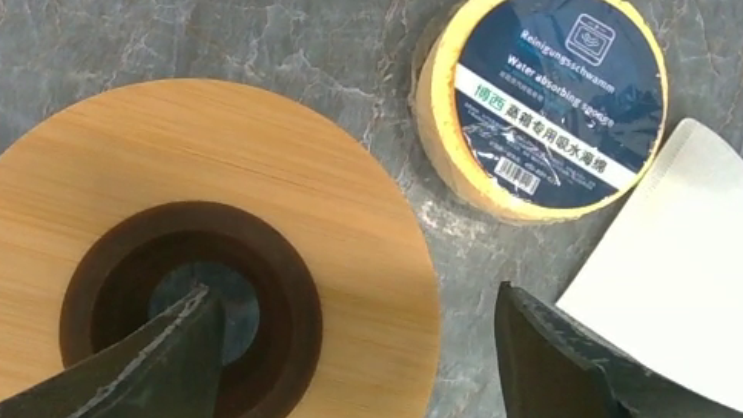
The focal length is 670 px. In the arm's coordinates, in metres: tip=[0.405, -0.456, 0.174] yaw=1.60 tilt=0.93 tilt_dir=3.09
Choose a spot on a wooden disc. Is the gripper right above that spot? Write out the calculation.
Wooden disc: pixel (178, 139)
Going straight down, the gripper lands at: (354, 292)
Error right in the picture ≈ -0.043 m
Error up in the picture ≈ 0.037 m
Picture right, in the arm's axes = (cos(yaw), sin(yaw)) = (cos(1.60), sin(1.60)) = (-0.029, 1.000)
Picture up, in the arm's axes = (-sin(yaw), cos(yaw)) = (-1.000, -0.029)
Move = error right × picture right + error up × picture up = -0.043 × (-0.029, 1.000) + 0.037 × (-1.000, -0.029) = (-0.036, -0.044) m
Target = tip + move = (0.405, -0.456) + (-0.036, -0.044) = (0.369, -0.500) m
Length of the move = √((-0.036)² + (-0.044)²) = 0.057 m
Lined up (within 0.02 m)? 0.057 ≥ 0.02, so no
